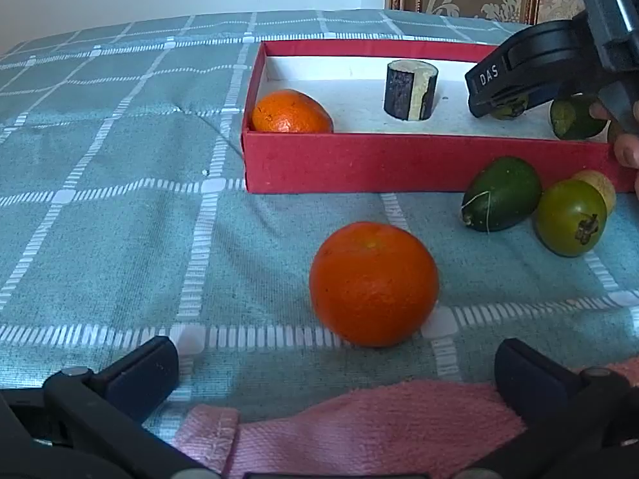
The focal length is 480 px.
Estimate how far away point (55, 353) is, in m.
0.147
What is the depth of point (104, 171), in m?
0.255
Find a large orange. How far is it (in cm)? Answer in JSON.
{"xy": [372, 284], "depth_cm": 14.7}
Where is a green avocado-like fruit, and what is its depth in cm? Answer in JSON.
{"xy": [498, 193], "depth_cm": 20.7}
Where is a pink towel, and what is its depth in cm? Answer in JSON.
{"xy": [370, 432], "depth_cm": 11.7}
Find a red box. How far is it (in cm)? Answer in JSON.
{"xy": [414, 158], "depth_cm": 22.7}
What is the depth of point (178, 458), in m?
0.068
